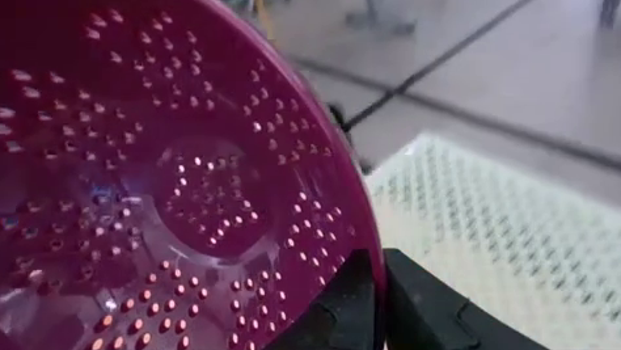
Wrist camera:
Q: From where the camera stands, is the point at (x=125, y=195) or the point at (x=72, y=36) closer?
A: point at (x=72, y=36)
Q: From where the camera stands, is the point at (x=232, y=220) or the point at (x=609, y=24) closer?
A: point at (x=232, y=220)
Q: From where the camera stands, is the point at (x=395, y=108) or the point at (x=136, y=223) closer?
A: point at (x=136, y=223)
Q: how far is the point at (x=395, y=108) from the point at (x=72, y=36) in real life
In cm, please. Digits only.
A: 224.5
